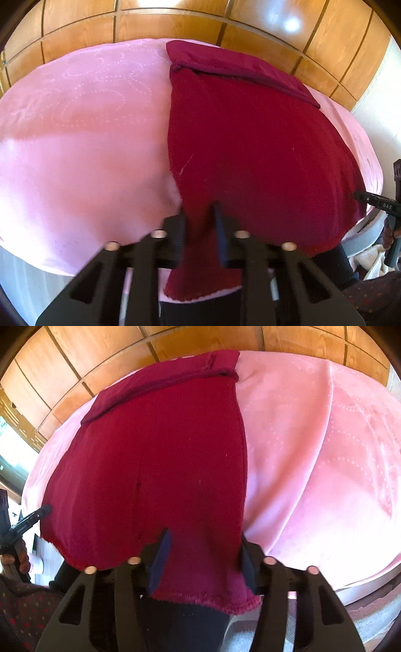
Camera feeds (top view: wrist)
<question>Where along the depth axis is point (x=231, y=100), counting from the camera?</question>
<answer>7.9 inches</answer>
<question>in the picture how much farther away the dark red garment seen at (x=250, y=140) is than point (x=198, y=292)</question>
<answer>3.2 inches</answer>
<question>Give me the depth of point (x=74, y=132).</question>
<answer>4.8 inches</answer>
